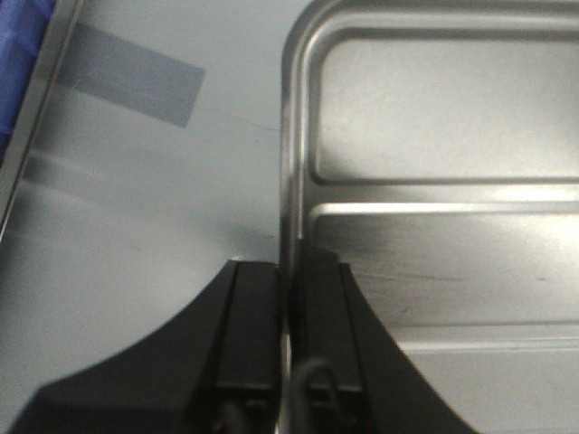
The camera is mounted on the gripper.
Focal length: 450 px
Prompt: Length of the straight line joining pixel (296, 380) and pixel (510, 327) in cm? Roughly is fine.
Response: 10 cm

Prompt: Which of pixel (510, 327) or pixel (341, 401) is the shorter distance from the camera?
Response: pixel (341, 401)

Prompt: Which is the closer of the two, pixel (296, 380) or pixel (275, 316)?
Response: pixel (296, 380)

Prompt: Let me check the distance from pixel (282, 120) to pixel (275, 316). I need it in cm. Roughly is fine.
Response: 5 cm

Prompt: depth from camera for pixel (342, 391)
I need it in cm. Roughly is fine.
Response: 7 cm

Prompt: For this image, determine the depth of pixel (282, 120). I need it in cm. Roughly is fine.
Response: 12 cm

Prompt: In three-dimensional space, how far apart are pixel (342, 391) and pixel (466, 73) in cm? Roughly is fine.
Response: 9 cm

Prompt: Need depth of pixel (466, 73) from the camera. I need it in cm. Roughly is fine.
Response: 12 cm

